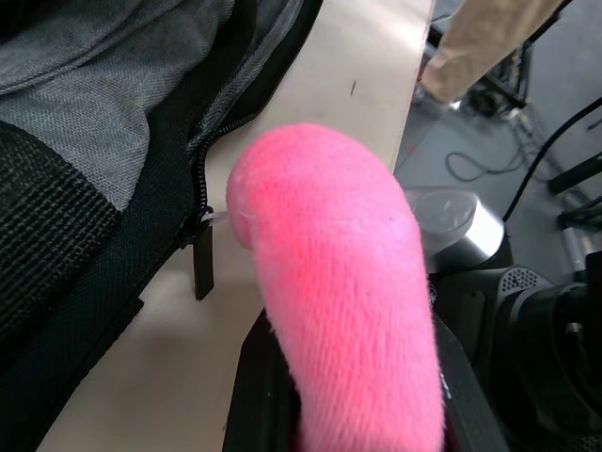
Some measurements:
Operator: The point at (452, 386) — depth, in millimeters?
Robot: 60 millimeters
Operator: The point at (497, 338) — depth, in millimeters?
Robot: 228 millimeters
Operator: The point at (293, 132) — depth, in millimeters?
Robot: 70 millimeters
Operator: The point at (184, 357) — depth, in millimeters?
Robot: 101 millimeters
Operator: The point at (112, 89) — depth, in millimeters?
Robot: 95 millimeters
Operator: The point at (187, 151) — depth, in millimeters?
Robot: 107 millimeters
